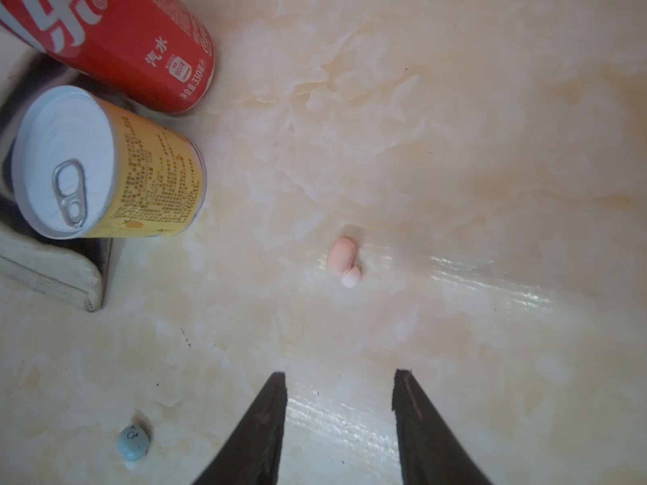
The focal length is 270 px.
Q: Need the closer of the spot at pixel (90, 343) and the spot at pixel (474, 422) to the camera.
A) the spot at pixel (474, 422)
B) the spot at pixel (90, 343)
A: A)
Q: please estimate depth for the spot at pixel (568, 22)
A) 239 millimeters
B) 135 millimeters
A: B)
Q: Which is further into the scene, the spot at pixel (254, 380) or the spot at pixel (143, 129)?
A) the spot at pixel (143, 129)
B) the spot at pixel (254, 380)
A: B)
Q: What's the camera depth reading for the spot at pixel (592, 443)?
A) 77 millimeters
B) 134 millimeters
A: B)
